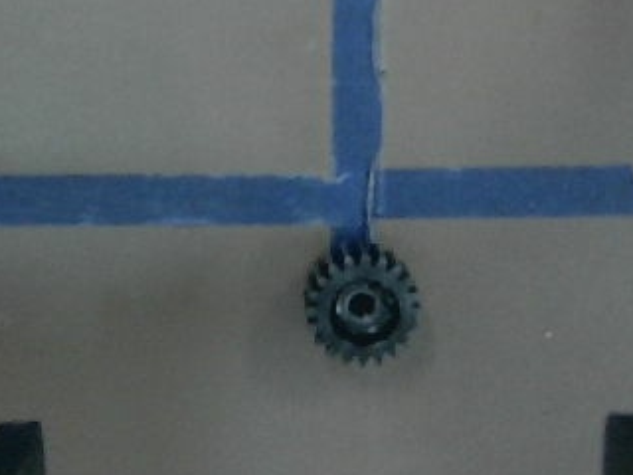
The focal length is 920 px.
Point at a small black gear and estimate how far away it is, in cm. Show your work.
Location: (362, 301)
Opposite edges: (361, 246), (361, 363)
Size in the image = 363 - 246 = 117 px
Physical size ≈ 2.3 cm
Distance from the camera = focal length * physical size / size in the image = 920 * 2.3 / 117 = 18.1 cm
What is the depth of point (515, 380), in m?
0.185
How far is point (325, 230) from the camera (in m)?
0.183
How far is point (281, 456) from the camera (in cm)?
18.6
